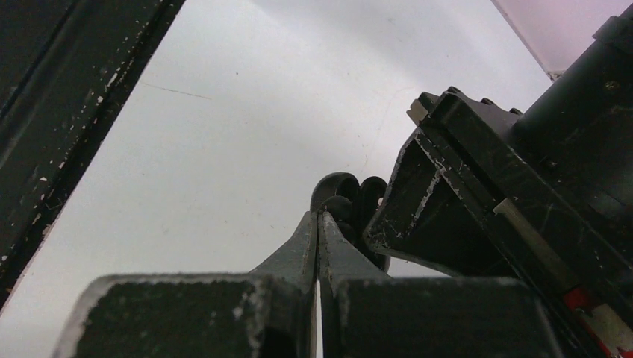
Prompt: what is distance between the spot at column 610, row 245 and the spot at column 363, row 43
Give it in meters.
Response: ~0.444 m

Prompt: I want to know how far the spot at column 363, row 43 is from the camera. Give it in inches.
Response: ~18.2 in

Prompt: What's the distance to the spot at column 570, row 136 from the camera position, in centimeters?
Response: ~9.1 cm

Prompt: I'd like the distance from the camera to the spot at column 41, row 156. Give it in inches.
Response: ~12.3 in

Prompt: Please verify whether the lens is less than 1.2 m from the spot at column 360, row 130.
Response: yes

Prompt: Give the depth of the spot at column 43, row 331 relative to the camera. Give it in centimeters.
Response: ~33.5 cm

